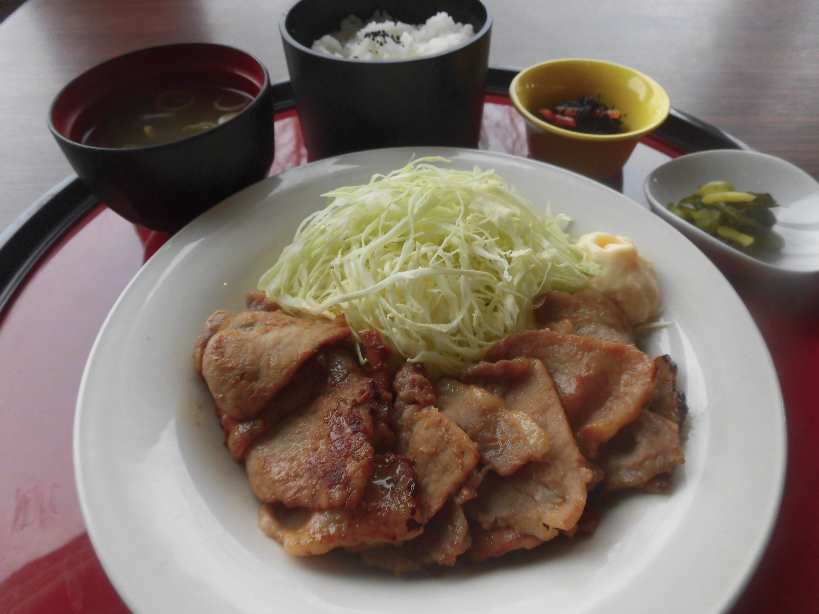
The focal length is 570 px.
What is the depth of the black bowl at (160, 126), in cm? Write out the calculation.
Endpoints: (48, 126), (274, 126)
Physical span ≈ 12.6 cm
Span in the image = 274 - 48 = 226 px
Distance = focal length · physical span / span in the image = 570 · 12.6 / 226 = 31.8 cm
